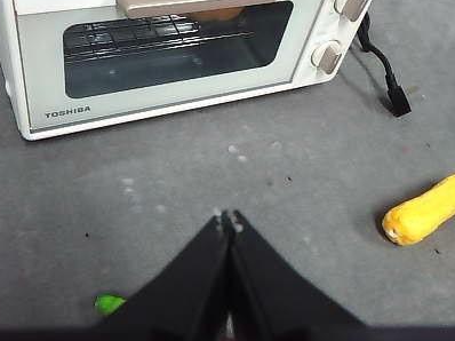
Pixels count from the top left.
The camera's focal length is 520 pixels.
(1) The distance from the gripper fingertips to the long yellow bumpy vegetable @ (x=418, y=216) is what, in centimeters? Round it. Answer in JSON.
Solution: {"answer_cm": 44}
